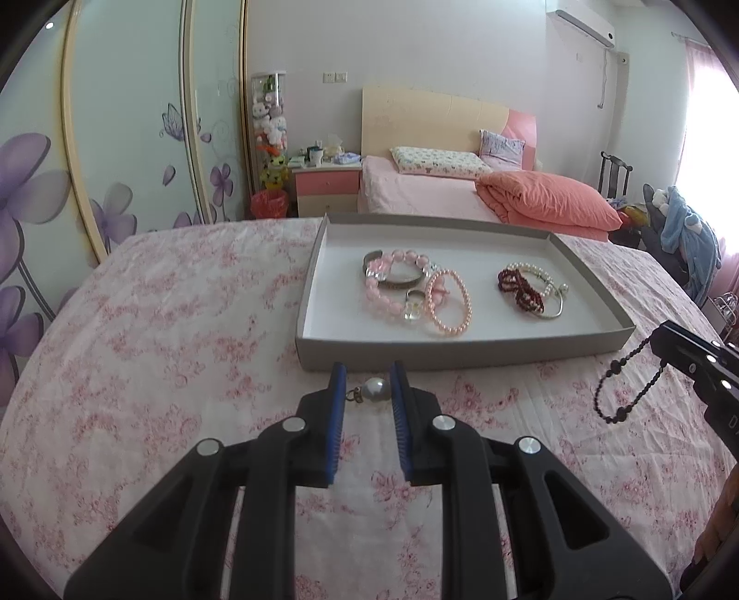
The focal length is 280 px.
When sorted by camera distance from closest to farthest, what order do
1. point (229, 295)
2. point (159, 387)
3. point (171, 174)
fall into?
point (159, 387) < point (229, 295) < point (171, 174)

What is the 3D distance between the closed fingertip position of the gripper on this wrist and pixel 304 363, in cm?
7.8

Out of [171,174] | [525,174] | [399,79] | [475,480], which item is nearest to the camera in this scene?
[475,480]

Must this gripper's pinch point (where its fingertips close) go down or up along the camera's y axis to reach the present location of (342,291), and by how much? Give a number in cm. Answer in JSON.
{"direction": "up", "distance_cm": 4.4}

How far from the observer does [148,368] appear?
0.185 m

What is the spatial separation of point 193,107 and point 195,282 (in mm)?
1329

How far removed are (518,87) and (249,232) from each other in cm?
253.6

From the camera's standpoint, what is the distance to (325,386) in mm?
192

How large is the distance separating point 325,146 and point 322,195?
44.4 cm

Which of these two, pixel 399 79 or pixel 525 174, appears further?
pixel 399 79

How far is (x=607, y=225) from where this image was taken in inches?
40.04

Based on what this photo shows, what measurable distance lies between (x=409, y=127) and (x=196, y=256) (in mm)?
2007

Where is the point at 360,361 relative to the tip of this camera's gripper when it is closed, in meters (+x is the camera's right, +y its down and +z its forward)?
(-0.006, 0.007, 0.061)

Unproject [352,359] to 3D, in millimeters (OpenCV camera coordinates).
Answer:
(-11, 39, 190)

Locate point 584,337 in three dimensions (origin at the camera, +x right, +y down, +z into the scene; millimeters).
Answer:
(183, 31, 189)

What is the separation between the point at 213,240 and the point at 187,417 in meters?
0.276

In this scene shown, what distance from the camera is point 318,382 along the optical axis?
19.4 centimetres

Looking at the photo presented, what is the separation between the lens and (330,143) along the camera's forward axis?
6.181ft

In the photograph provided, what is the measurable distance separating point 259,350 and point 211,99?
1.720 meters

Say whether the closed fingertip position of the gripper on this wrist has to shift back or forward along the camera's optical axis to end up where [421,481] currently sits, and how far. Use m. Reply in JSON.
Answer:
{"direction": "back", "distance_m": 0.067}

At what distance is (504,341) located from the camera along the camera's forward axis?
7.18 inches

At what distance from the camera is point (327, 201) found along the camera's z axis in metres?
1.879

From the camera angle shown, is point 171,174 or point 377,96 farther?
point 377,96

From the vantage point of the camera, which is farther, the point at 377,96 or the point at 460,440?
the point at 377,96

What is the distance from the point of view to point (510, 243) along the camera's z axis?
1.167 feet

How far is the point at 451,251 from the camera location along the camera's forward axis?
338mm

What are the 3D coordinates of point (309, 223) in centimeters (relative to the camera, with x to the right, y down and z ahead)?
(-8.5, -11.3, 39.4)
